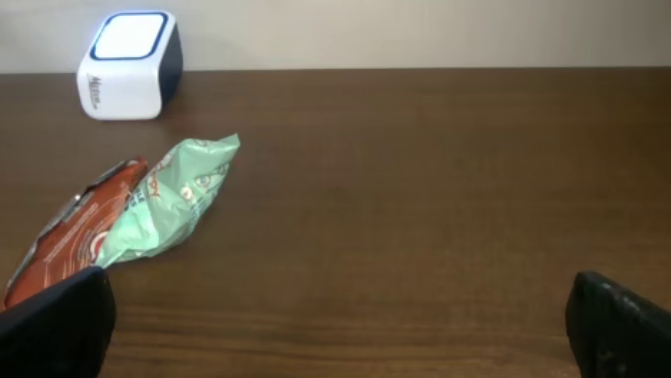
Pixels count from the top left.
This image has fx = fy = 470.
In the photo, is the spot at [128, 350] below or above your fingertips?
In the photo, the spot at [128, 350] is below the fingertips.
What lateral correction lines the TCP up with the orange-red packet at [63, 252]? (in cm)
19.5cm left, approximately.
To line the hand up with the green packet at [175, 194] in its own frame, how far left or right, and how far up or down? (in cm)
Move 11.8cm left and 11.3cm down.
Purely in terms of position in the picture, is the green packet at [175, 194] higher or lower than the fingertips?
In the picture, the green packet at [175, 194] appears higher than the fingertips.
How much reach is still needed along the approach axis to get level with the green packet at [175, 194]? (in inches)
Close to 8.2in.
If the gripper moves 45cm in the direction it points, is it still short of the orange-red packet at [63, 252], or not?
nope
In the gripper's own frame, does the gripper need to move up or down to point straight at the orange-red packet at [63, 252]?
Shift down.
